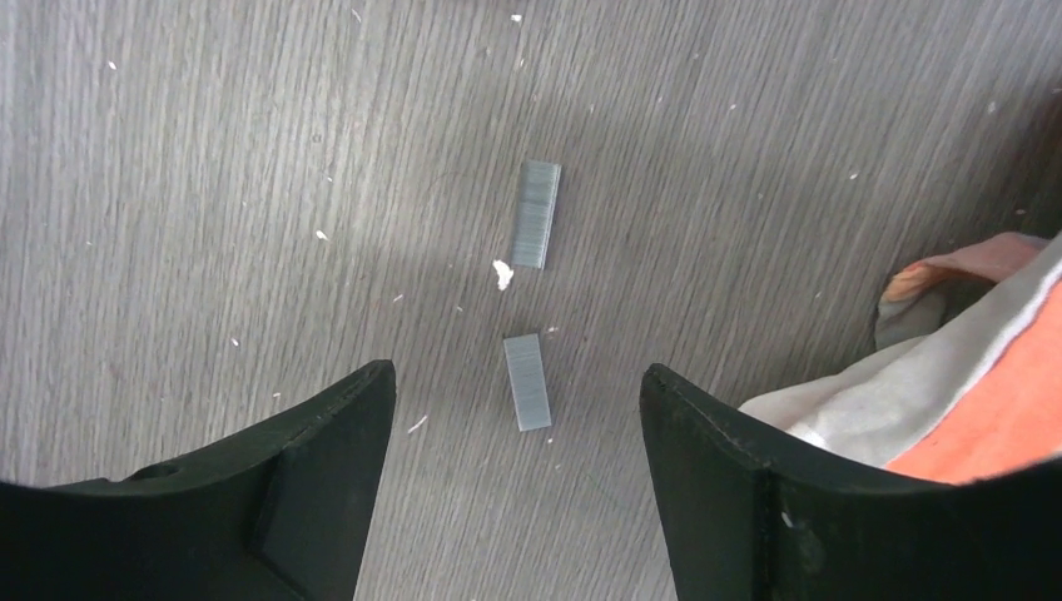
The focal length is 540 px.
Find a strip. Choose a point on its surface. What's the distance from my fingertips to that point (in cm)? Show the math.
Where the fingertips would meet: pixel (513, 372), depth ≈ 14.9 cm
Strip: pixel (521, 347), depth ≈ 19.1 cm
Forward = object depth − fingertip depth = 19.1 − 14.9 = 4.2 cm
Right of the fingertips ≈ 0.2 cm
Down from the fingertips ≈ -0.4 cm
Total distance = √(forward² + right² + down²) = √(4.2² + 0.2² + (-0.4)²) = 4.2 cm
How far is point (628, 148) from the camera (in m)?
0.184
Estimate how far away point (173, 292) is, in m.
0.183
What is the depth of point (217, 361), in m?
0.190
